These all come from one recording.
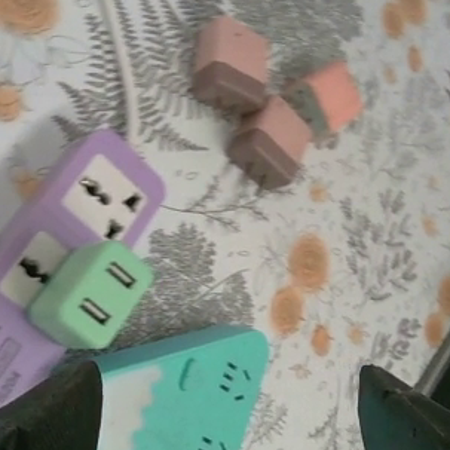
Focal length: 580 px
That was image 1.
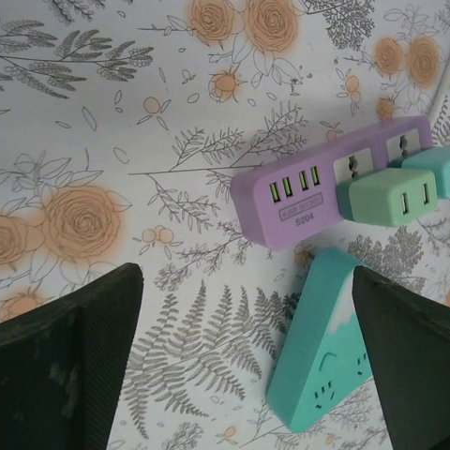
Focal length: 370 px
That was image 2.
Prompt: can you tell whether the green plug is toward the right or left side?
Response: Right

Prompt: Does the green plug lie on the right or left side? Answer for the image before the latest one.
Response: Left

